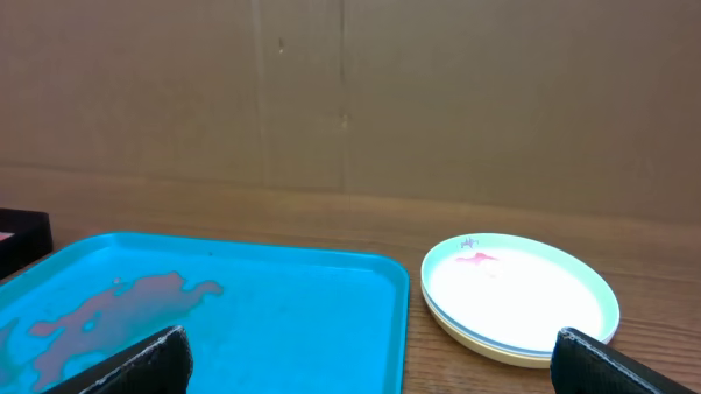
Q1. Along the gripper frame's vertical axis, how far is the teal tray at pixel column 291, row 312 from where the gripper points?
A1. It's 6.9 inches down in the gripper's frame.

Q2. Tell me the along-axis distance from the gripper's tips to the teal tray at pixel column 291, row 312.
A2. Close to 8.8 inches.

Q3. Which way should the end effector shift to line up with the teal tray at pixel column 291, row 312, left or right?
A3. Looks like left.

